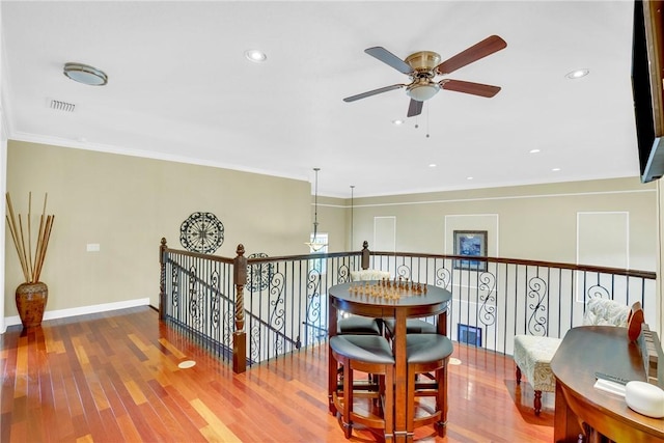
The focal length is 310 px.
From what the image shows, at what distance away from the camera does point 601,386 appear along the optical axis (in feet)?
3.45

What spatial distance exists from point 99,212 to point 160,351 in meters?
2.65

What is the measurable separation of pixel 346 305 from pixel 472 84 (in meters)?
1.74

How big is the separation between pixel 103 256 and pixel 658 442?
19.2 ft

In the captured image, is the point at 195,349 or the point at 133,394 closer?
the point at 133,394

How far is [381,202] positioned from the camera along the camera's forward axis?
10086mm

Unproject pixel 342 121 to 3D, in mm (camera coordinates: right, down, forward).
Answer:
(127, -1159, 3594)

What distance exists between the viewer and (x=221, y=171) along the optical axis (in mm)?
6066

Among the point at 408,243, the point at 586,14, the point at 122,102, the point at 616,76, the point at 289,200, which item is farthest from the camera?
the point at 408,243

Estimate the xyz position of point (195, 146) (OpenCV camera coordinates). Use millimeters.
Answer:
(-2129, -1166, 4820)

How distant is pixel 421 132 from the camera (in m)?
3.95

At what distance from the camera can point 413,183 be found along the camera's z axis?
8039 mm

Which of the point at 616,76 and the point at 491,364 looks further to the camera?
the point at 491,364

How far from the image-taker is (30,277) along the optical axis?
4117 millimetres

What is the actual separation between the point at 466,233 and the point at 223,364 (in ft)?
22.4

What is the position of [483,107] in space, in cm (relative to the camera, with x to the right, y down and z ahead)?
(153, -115, 310)

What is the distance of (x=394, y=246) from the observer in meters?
9.66

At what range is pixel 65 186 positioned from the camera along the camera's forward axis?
4.42 m

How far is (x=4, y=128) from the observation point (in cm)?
346

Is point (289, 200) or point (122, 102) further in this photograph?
point (289, 200)

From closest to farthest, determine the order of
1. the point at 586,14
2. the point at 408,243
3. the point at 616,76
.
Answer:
the point at 586,14 → the point at 616,76 → the point at 408,243

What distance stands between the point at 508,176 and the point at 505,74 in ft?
16.8

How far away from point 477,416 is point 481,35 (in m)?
2.68
